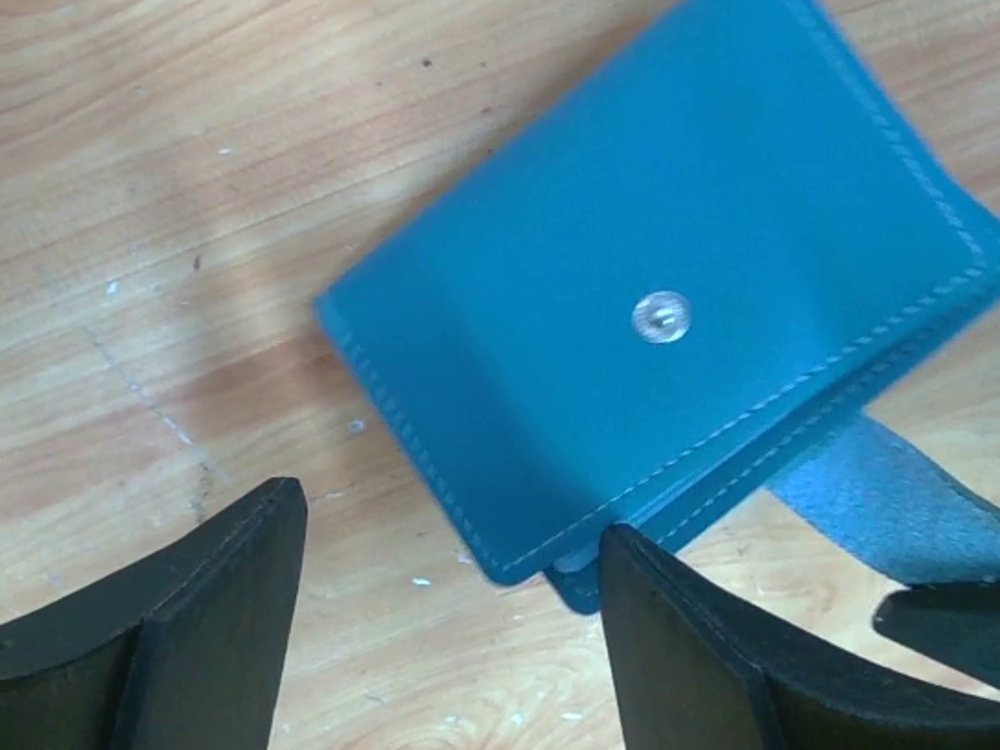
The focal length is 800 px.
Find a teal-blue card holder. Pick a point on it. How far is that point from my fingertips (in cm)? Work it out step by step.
Where the fingertips would meet: pixel (439, 536), depth ≈ 14.9 cm
Teal-blue card holder: pixel (697, 264), depth ≈ 13.8 cm
Ahead = object depth − fingertip depth = 13.8 − 14.9 = -1.1 cm
Right of the fingertips ≈ 4.5 cm
Down from the fingertips ≈ -4.9 cm
Straight-line distance = √(ahead² + right² + down²) = √((-1.1)² + 4.5² + (-4.9)²) = 6.7 cm
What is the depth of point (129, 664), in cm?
8.7
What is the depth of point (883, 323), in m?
0.132
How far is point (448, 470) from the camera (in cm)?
14.9
